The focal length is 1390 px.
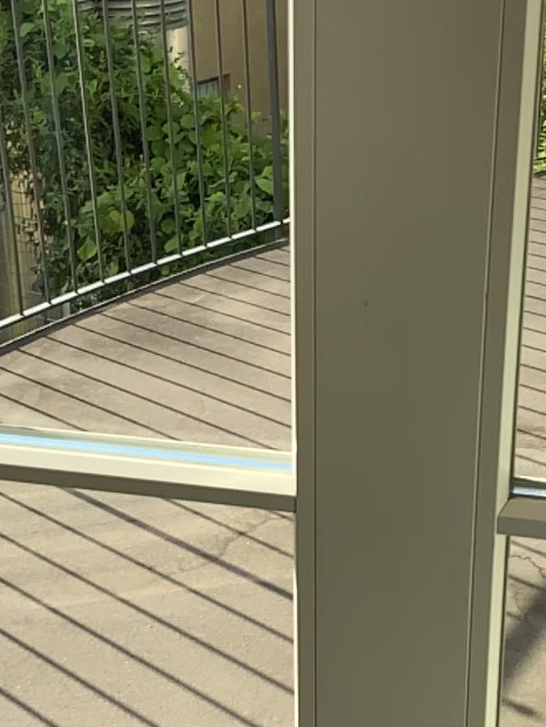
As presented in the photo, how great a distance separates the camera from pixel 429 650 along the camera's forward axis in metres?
1.14

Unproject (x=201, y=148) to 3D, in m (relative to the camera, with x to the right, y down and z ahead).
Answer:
(-0.22, -0.64, 4.17)

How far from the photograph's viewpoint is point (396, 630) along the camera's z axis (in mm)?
1136

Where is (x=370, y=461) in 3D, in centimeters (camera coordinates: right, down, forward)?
(8, 8, 109)

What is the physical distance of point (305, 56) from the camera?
101 centimetres

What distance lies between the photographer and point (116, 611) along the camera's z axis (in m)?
2.63

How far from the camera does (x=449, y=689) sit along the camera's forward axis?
1142mm

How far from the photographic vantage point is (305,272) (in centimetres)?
103

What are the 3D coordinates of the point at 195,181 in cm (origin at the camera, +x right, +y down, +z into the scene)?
(-24, -55, 419)

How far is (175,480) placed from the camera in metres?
1.18

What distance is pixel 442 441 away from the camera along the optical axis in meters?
1.06

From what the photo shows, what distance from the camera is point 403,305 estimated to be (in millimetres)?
1033
